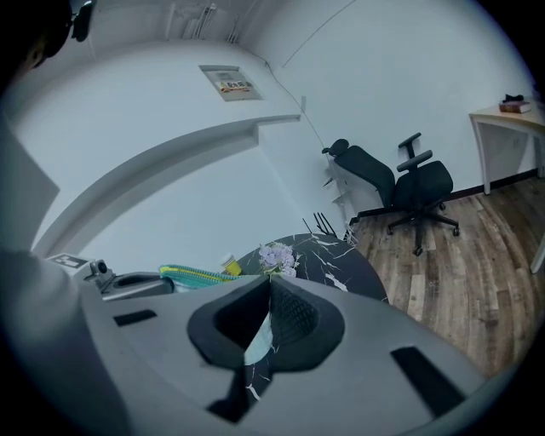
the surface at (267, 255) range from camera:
0.391 metres
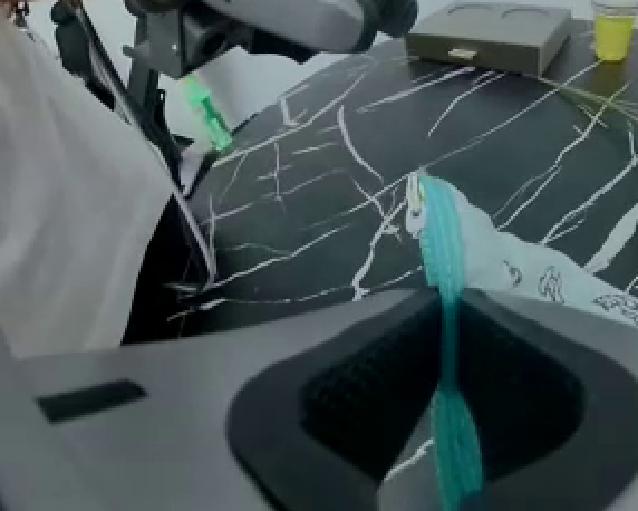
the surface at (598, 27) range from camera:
0.276 metres
